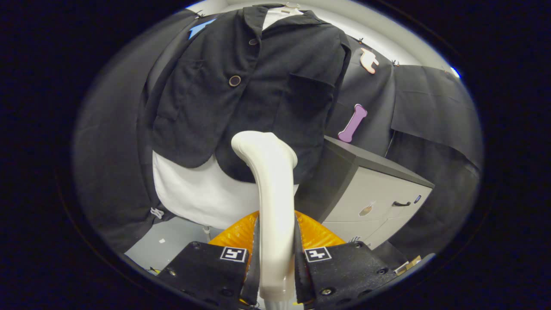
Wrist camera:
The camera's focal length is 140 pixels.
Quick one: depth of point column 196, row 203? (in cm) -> Around 24.6 centimeters.
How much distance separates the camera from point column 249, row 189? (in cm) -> Around 25.8 centimeters.
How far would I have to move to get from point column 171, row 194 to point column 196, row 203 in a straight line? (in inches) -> Around 2.7 inches.
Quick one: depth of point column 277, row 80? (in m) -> Around 0.210 meters.
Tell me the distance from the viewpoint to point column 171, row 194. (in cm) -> Around 23.2 centimeters.
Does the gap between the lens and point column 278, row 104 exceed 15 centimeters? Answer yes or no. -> Yes.
